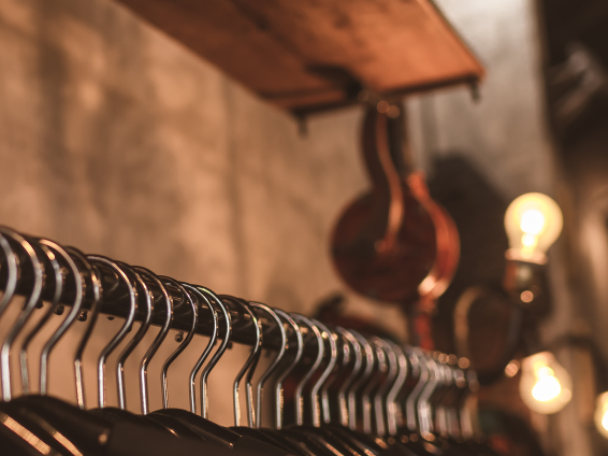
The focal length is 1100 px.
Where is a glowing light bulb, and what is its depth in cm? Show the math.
Pixel: (532, 227)
Opposite edges: (524, 260), (540, 193)
Span in pixels = sqrt((540 - 524)^2 + (260 - 193)^2) = 69 px
Actual span ≈ 9.8 cm
Distance from the camera = focal length * actual span / span in pixels = 1100 * 9.8 / 69 = 156.2 cm
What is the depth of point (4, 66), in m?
1.04
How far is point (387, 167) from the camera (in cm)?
144.5
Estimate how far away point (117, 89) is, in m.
1.26
